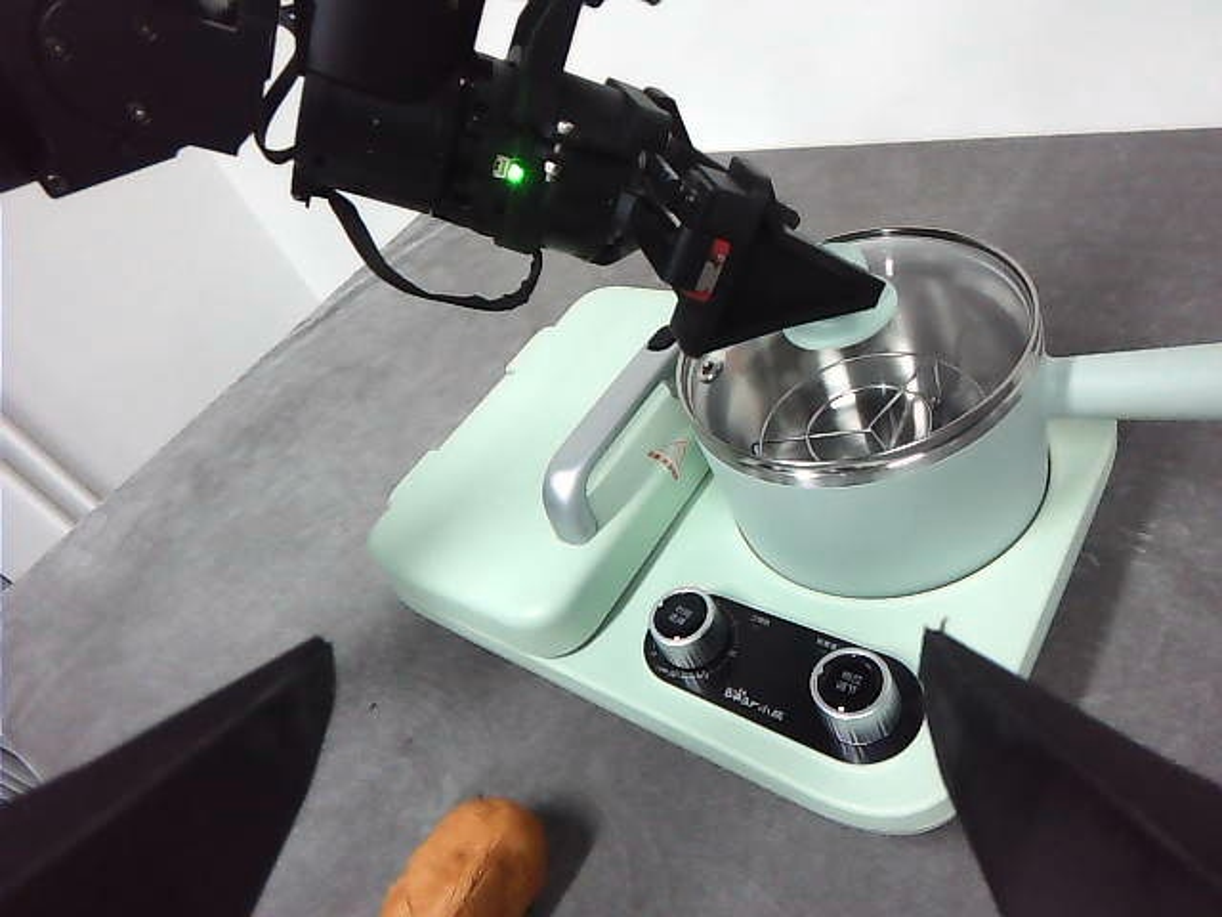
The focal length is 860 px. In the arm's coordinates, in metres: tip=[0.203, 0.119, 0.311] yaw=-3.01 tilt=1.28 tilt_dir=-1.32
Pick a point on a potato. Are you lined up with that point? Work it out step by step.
Potato: pixel (468, 862)
Where the gripper would land if lowered straight down: below the picture
Error right in the picture ≈ -0.172 m
Error up in the picture ≈ 0.108 m
Picture right, in the arm's axes = (cos(yaw), sin(yaw)) = (cos(-3.01), sin(-3.01)) = (-0.991, -0.131)
Picture up, in the arm's axes = (-sin(yaw), cos(yaw)) = (0.131, -0.991)
Move = error right · picture right + error up · picture up = -0.172 · (-0.991, -0.131) + 0.108 · (0.131, -0.991) = (0.185, -0.084) m
Goal = tip + move = (0.203, 0.119) + (0.185, -0.084) = (0.388, 0.035) m
Distance to move = √(0.185² + (-0.084)²) = 0.203 m
Lined up (within 0.02 m)? 0.203 ≥ 0.02, so no
